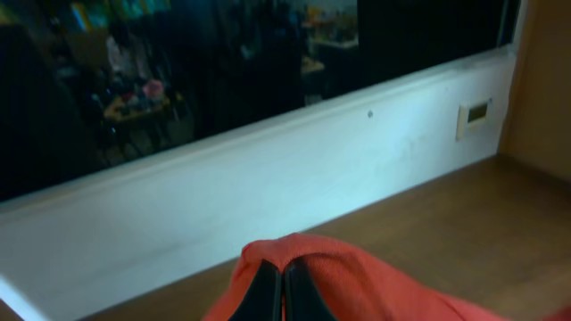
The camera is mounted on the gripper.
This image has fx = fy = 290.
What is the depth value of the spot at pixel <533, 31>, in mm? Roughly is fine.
The estimated depth of the spot at pixel <533, 31> from the camera is 890 mm.
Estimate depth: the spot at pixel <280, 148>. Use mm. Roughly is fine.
The spot at pixel <280, 148> lies at roughly 793 mm from the camera.
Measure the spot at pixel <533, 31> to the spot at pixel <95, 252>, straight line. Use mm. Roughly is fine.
The estimated distance from the spot at pixel <95, 252> to the spot at pixel <533, 31> is 1425 mm.
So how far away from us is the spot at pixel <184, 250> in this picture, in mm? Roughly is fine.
Seen from the camera, the spot at pixel <184, 250> lies at a depth of 833 mm.
